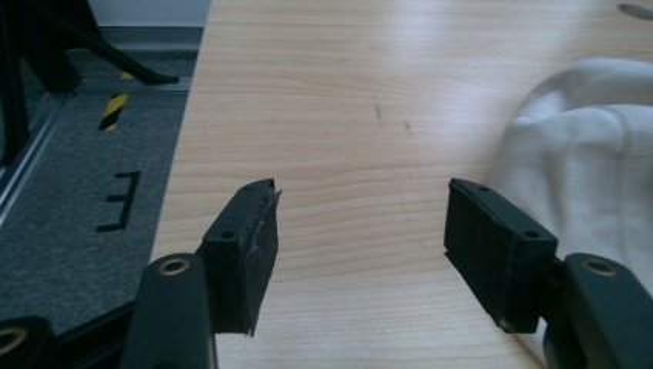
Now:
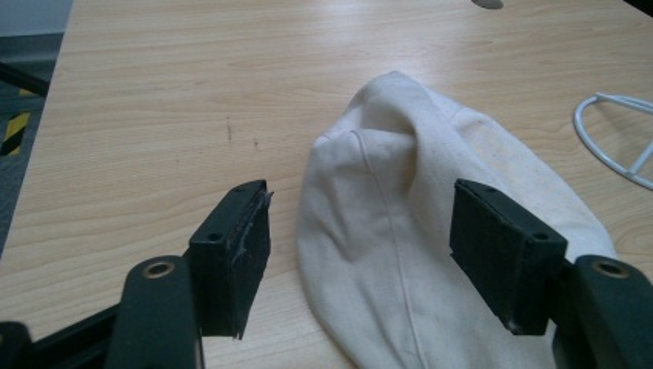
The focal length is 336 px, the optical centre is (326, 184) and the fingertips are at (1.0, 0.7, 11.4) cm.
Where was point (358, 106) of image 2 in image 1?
[554, 91]
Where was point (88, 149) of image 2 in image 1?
[238, 111]
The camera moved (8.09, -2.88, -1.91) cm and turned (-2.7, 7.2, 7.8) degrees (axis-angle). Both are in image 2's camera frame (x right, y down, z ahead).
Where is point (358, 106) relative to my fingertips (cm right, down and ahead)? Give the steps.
In image 1: (554, 91)
Lens distortion: small
Without the rotation = (554, 91) rotated by (2.7, -7.2, -7.8) degrees = (485, 55)
Disparity in x = 485 − 358 = 127 px
Pixels from centre = 485 − 326 = 159 px
Depth = (focal length × move right − pixels from centre × move ahead) ÷ disparity = (336 × 8.09 − 159 × (-1.91)) ÷ 127 = (2718.24 − (-303.69)) ÷ 127 = 3021.93 ÷ 127 = 23.8 cm
Right of the camera = (x − centre x) × depth ÷ focal length = (358 − 326) × 23.8 ÷ 336 = 2.3 cm
Down from the camera = (y − centre y) × depth ÷ focal length = (106 − 184) × 23.8 ÷ 336 = -5.5 cm
From the fingertips = (right, down, depth) − fingertips = (2.3, -5.5, 23.8) − (1.0, 0.7, 11.4) = (1.3, -6.2, 12.4) cm
Between the fingers? no
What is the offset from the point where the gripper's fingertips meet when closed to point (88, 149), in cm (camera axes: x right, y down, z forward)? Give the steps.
In image 1: (238, 111)
Lens distortion: small
Without the rotation = (238, 111) rotated by (2.7, -7.2, -7.8) degrees = (179, 107)
Disparity in x = 179 − 88 = 91 px
Pixels from centre = 179 − 326 = -147 px
Depth = (focal length × move right − pixels from centre × move ahead) ÷ disparity = (336 × 8.09 − (-147) × (-1.91)) ÷ 91 = (2718.24 − 280.77) ÷ 91 = 2437.47 ÷ 91 = 26.8 cm
Right of the camera ≈ -19.3 cm
Down from the camera ≈ -2.8 cm
From the fingertips = (right, down, depth) − fingertips = (-19.3, -2.8, 26.8) − (1.0, 0.7, 11.4) = (-20.3, -3.5, 15.4) cm
Between the fingers? no
